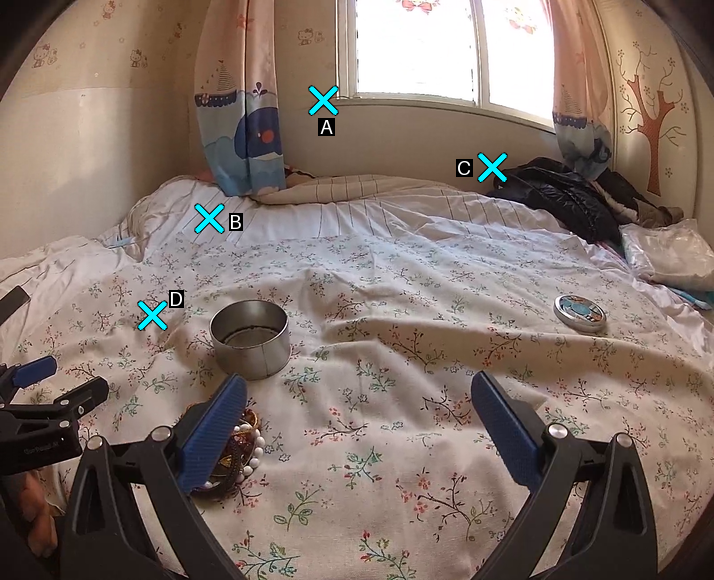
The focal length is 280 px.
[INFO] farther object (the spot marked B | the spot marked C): the spot marked C
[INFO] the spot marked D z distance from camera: 37.6 centimetres
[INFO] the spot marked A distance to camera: 94.9 centimetres
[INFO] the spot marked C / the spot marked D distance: 133.6 centimetres
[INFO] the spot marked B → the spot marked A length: 70.4 centimetres
